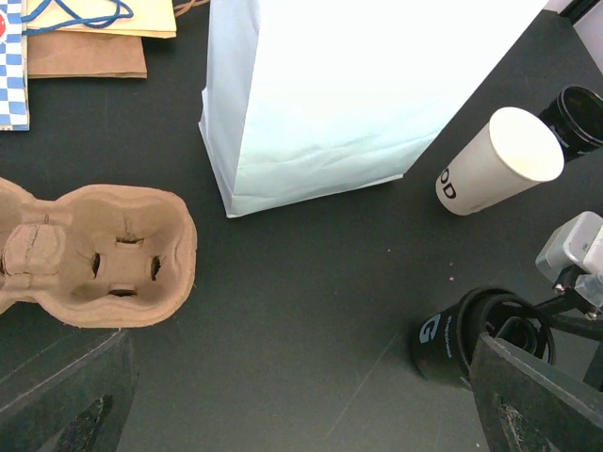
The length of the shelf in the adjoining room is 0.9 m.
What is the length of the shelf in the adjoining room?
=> 0.9 m
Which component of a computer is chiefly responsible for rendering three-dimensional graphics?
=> The graphics processing unit
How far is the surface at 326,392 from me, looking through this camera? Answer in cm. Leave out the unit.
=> 32.6
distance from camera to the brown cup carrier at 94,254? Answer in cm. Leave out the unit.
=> 29.9
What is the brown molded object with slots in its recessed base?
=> It is a molded pulp cup carrier.
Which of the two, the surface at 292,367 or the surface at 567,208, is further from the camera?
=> surface at 567,208
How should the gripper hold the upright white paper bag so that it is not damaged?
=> Gently, without crushing or tearing it
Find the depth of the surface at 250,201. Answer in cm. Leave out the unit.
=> 33.5
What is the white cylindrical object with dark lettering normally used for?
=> Holding drinks
